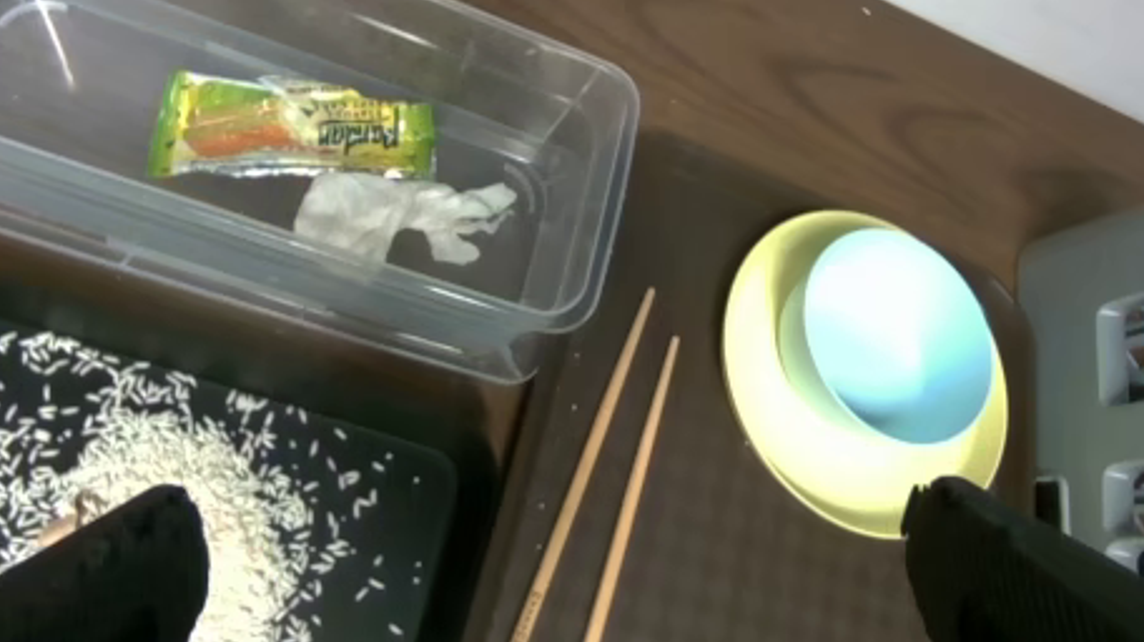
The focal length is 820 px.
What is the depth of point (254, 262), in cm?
36.2
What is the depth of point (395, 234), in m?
0.404
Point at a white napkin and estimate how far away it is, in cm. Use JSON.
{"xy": [357, 209], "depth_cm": 38.8}
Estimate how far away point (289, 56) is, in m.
0.429
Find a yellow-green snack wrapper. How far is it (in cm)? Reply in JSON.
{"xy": [284, 124], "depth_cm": 40.9}
